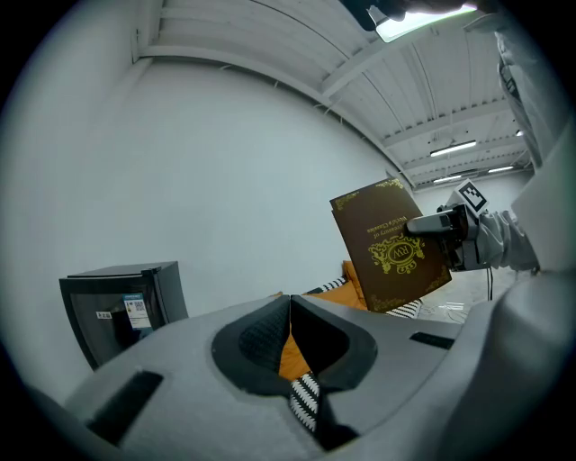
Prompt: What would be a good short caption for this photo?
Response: Robot gripper holding up a brown book

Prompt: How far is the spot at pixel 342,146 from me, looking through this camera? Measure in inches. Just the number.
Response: 63.0

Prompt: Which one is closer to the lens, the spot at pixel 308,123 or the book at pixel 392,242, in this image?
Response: book at pixel 392,242

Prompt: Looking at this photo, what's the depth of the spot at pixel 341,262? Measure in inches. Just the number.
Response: 51.2

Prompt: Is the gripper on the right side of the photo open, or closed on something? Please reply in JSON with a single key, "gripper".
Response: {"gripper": "closed on something"}

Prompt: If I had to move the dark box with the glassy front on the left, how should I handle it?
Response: Carefully, keeping it upright with both hands

